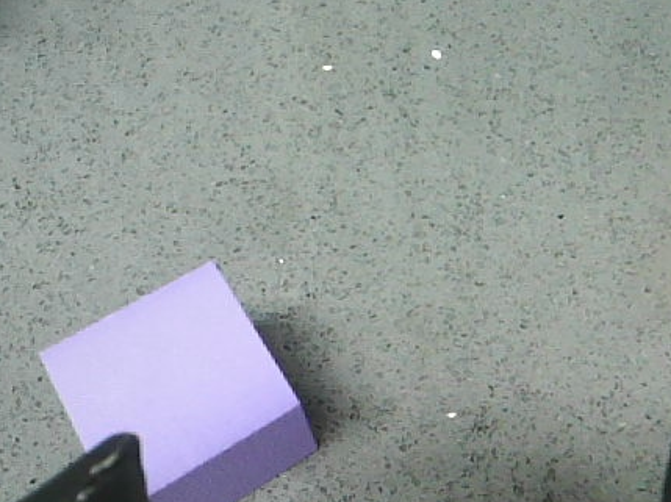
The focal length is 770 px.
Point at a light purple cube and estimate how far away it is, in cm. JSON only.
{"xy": [177, 371], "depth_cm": 24.3}
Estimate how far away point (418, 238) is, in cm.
33.2
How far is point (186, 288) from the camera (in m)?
0.255
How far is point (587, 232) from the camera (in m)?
0.335
